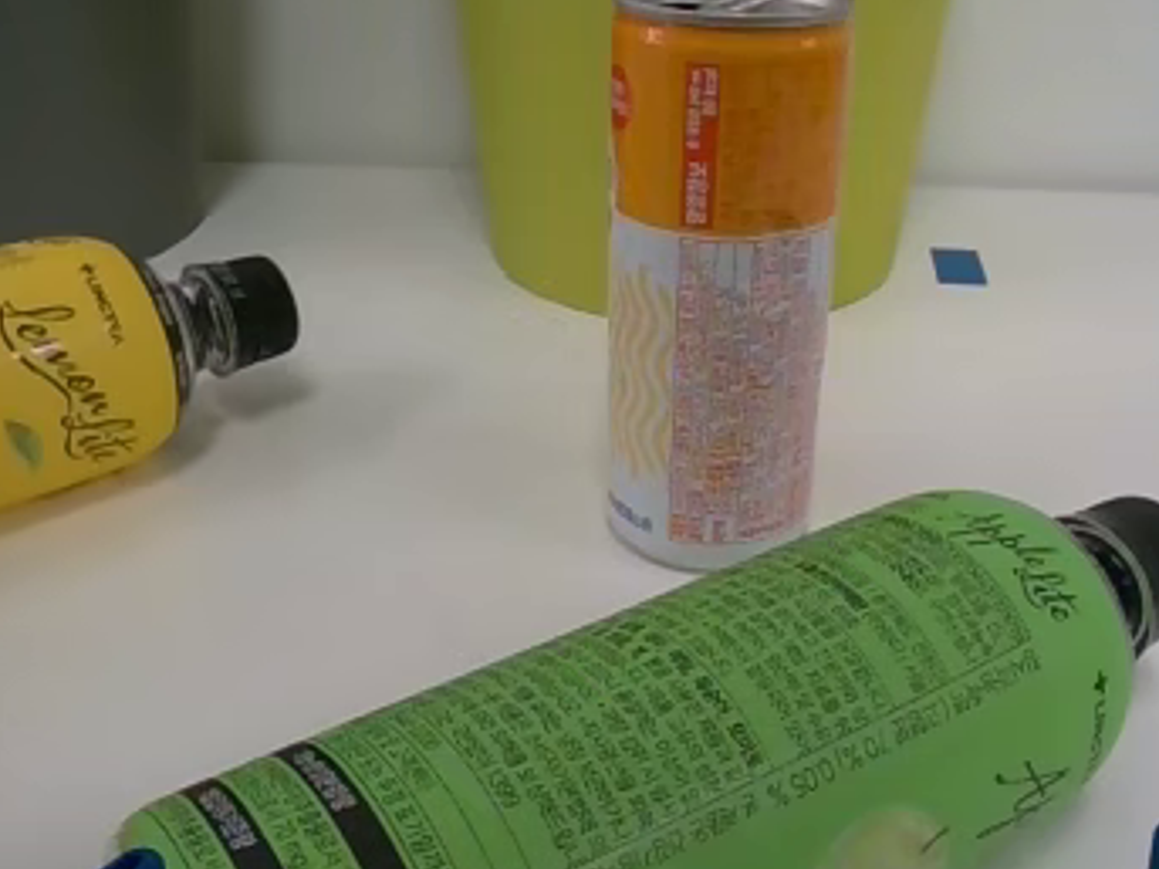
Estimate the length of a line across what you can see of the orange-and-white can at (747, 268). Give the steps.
Real size ≈ 4.8 cm
Opposite edges: (613, 267), (829, 270)
Size in the image = √((829 − 613)² + (270 − 267)²) = 216 px
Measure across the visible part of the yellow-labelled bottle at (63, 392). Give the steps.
Real size ≈ 6.1 cm
Opposite edges: (19, 246), (90, 479)
Size in the image = √((90 − 19)² + (479 − 246)²) = 244 px
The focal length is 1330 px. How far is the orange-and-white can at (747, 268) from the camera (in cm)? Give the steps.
Depth = focal length × real size / size in the image = 1330 × 4.8 / 216 = 29.6 cm
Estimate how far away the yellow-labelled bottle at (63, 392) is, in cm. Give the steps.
Depth = focal length × real size / size in the image = 1330 × 6.1 / 244 = 33.2 cm
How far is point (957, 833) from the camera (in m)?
0.209
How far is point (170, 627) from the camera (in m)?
0.304
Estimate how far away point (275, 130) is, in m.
0.607
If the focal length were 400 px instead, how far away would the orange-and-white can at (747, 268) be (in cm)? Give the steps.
Depth = focal length × real size / size in the image = 400 × 4.8 / 216 = 8.9 cm
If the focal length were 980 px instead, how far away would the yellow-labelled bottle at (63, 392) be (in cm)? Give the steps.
Depth = focal length × real size / size in the image = 980 × 6.1 / 244 = 24.5 cm
